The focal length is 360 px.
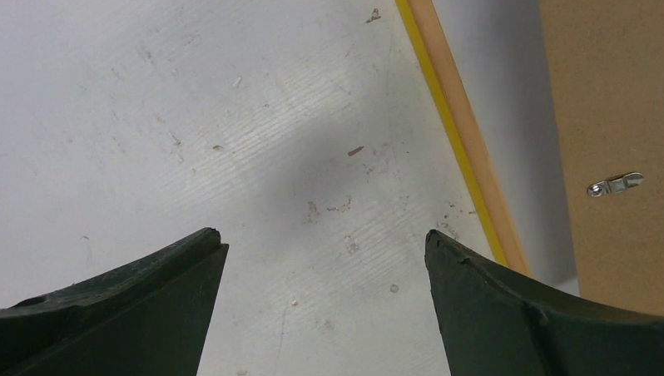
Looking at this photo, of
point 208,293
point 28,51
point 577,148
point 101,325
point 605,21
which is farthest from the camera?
point 28,51

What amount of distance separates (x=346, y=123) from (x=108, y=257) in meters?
0.20

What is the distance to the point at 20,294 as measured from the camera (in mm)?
257

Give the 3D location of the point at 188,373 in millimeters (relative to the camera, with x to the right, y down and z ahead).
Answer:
(-46, 60, 114)

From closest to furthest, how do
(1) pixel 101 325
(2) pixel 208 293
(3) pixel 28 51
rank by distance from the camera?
(1) pixel 101 325
(2) pixel 208 293
(3) pixel 28 51

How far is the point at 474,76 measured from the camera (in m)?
0.26

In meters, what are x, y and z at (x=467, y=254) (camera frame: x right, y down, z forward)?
(0.041, 0.020, 0.108)

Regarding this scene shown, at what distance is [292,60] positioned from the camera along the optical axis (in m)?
0.25

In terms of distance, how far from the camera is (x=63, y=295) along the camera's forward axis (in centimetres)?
7.9

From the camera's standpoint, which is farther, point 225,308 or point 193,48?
point 225,308

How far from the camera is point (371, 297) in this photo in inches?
10.82

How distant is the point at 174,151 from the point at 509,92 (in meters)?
0.24

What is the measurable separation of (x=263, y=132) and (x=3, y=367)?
0.681 feet

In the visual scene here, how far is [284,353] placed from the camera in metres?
0.28

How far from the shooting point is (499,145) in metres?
0.26

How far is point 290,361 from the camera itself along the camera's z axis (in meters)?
0.28

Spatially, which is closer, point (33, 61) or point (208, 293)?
point (208, 293)

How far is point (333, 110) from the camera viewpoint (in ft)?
0.83

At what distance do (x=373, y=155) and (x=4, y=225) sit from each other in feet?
0.86

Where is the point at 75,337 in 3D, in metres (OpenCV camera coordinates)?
(-0.047, 0.028, 0.065)

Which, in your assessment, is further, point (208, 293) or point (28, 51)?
point (28, 51)

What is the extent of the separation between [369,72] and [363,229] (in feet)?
0.37

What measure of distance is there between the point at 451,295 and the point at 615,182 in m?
0.12
